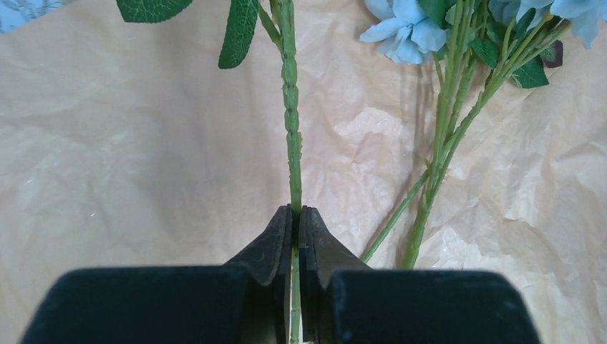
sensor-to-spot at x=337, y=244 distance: 9.5 cm
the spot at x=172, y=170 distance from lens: 20.8 cm
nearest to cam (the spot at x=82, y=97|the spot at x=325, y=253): The spot at x=325, y=253
